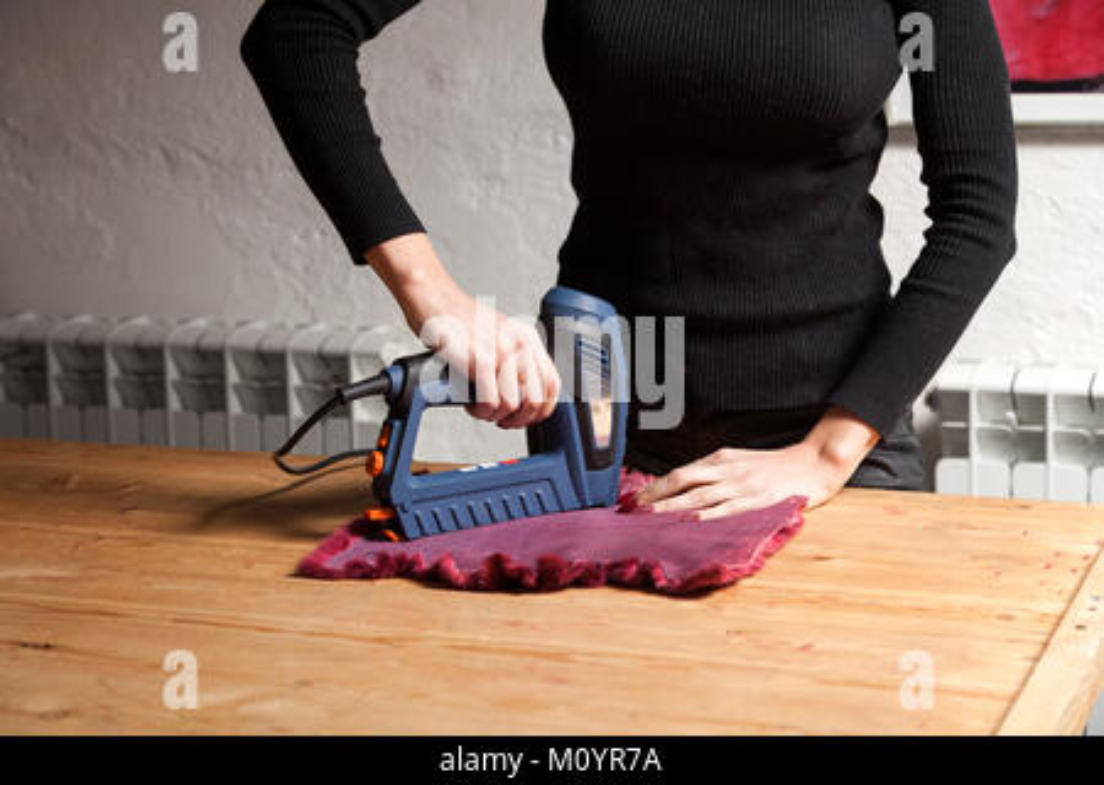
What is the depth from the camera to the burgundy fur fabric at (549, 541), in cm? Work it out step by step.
Edge pixels: (295, 566), (785, 544)
Actual size parallel to the image plane ~ 37.4 cm
Size in pixels = sqrt((785 - 295)**2 + (566 - 544)**2) = 490 px
Focal length ~ 1410 px
Depth = focal length * actual size / size in pixels = 1410 * 37.4 / 490 = 107.6 cm
